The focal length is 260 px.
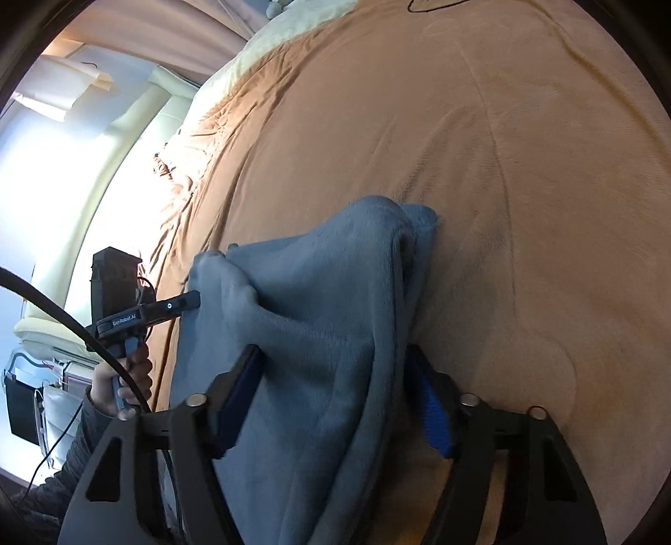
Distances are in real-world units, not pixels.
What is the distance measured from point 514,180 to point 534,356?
0.298 feet

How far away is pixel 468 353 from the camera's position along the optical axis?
0.346ft

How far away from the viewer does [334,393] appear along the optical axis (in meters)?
0.101

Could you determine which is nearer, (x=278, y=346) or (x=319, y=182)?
(x=278, y=346)

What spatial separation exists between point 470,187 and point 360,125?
0.141m

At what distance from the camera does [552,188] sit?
9.4cm

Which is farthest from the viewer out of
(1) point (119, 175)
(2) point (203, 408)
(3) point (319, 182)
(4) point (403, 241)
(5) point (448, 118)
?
(1) point (119, 175)

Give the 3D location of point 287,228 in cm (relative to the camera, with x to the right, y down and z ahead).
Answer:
(-4.2, -5.1, 23.5)

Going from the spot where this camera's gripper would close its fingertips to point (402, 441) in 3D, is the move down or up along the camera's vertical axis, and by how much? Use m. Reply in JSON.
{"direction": "down", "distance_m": 0.034}

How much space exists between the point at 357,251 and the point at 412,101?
175 millimetres

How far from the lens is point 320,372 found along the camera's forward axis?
107 mm

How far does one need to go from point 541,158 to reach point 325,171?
0.590ft

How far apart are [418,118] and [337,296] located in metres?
0.161

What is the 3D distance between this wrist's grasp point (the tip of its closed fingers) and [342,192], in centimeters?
13.2

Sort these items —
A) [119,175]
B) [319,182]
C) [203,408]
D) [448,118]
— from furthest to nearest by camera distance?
[119,175], [319,182], [448,118], [203,408]

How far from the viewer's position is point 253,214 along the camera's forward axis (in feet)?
0.945

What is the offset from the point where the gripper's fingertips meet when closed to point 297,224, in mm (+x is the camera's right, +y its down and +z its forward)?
(-32, -89, 98)

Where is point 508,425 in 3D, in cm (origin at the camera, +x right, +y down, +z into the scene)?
(5.5, 4.4, 6.2)

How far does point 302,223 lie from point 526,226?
172 millimetres

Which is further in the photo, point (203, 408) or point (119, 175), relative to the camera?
point (119, 175)

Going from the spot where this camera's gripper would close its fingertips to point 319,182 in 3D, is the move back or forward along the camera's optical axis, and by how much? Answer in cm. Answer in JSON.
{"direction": "forward", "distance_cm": 9.9}

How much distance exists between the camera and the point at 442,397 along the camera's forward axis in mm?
75

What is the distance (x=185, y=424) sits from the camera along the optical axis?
2.37 inches

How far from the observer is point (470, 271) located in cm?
11.5

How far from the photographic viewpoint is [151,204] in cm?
80.0

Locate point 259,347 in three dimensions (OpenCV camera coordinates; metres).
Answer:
(-0.034, 0.029, 0.117)
